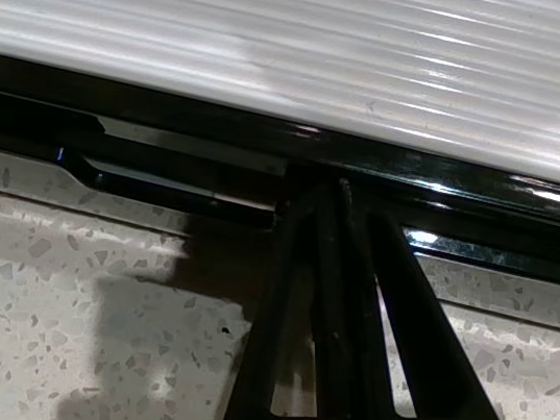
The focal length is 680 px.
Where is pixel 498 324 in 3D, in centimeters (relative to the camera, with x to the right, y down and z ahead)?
(5.8, 3.0, 17.7)

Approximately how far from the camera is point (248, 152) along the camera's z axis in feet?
0.399

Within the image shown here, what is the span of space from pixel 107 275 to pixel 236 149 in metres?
0.077

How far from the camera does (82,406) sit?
6.77 inches

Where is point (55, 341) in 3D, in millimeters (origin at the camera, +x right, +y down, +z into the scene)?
(-59, 35, 177)

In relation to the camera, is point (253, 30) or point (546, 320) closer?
point (253, 30)

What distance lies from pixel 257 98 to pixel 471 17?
0.043m

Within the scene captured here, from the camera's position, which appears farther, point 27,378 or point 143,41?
point 27,378

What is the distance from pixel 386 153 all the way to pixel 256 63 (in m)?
0.029

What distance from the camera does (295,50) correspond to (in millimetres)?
126

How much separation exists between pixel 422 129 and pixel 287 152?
24 millimetres

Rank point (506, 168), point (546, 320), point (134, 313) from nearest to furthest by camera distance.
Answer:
point (506, 168) < point (546, 320) < point (134, 313)

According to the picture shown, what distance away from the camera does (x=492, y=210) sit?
118 millimetres

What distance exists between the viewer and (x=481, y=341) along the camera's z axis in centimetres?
17.6

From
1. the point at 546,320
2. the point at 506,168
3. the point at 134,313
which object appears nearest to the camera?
the point at 506,168

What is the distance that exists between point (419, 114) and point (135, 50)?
0.053 m

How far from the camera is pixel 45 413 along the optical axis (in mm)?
172

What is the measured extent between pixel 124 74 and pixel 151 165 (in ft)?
0.063

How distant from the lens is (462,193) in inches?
4.63

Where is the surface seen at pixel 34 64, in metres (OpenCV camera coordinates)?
(-0.045, -0.027, 0.126)

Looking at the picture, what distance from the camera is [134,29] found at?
0.419 feet

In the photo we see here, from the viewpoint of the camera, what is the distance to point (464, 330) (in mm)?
177

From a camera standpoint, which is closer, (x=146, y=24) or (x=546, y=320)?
(x=146, y=24)
